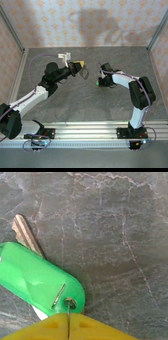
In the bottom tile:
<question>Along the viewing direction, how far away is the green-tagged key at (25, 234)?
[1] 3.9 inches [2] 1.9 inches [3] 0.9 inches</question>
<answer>1</answer>
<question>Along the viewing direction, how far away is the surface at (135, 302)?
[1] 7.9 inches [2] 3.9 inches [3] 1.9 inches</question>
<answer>2</answer>
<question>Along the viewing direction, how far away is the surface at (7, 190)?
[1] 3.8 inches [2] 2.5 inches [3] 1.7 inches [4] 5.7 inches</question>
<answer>1</answer>
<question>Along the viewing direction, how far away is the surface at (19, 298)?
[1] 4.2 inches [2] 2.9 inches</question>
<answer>1</answer>
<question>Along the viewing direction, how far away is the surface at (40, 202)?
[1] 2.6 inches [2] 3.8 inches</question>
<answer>2</answer>
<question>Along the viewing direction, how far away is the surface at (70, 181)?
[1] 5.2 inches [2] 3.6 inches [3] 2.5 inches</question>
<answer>2</answer>
